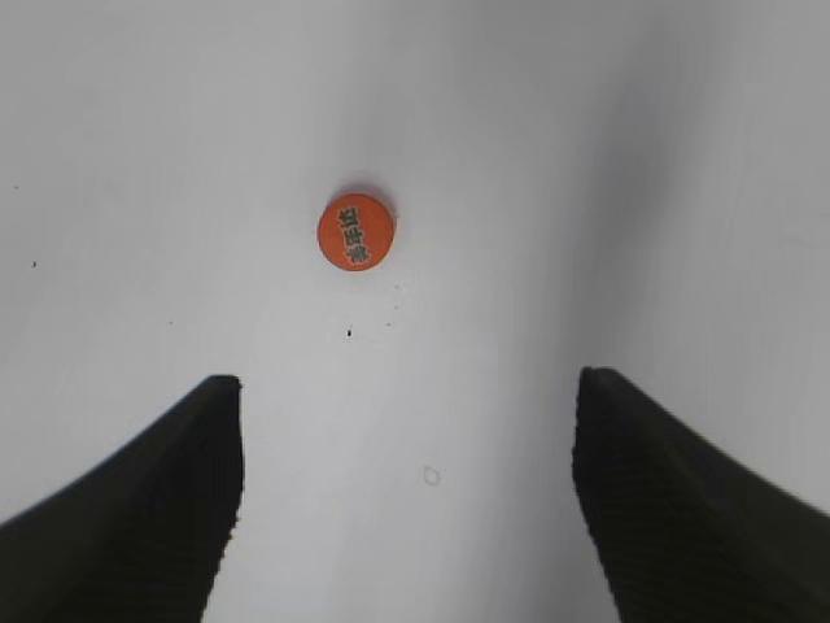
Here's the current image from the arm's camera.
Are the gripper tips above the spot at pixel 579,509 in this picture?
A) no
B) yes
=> B
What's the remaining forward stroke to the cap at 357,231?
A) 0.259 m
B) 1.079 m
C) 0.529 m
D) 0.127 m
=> D
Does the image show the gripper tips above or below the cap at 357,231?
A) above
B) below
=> B
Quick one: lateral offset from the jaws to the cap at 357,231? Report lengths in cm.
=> left 1.8 cm
